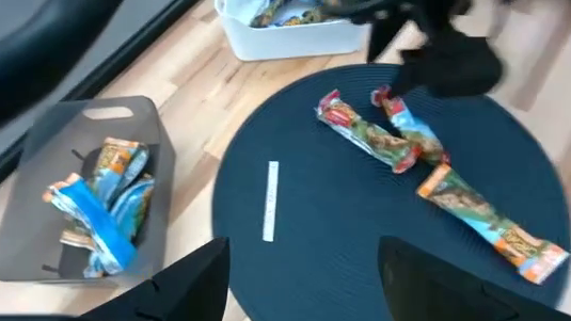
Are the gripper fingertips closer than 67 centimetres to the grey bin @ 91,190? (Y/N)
Y

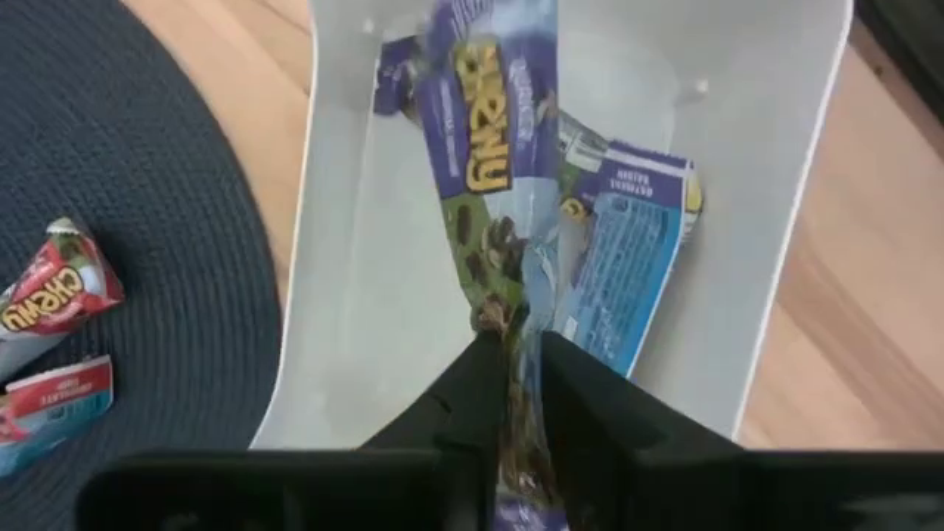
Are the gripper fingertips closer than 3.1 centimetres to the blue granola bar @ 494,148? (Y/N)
N

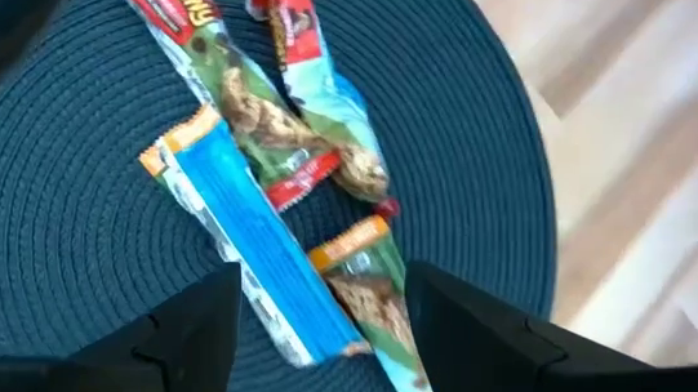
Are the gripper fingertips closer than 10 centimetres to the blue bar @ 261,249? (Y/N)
Y

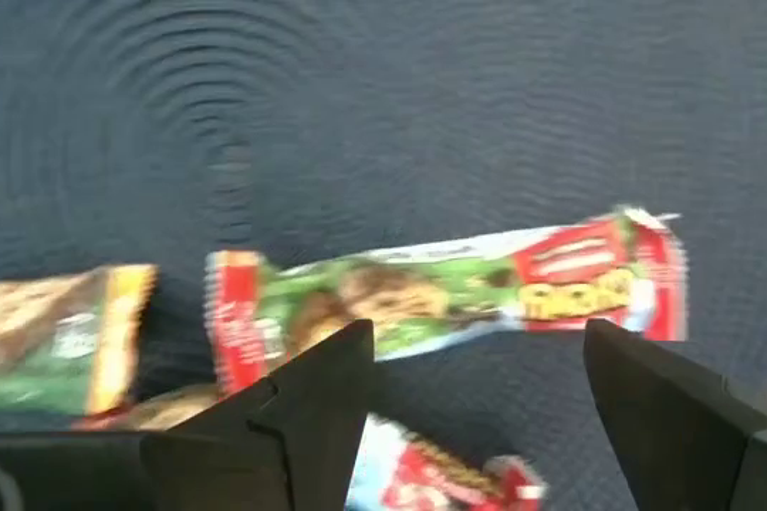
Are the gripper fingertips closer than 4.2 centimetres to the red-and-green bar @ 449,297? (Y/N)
Y

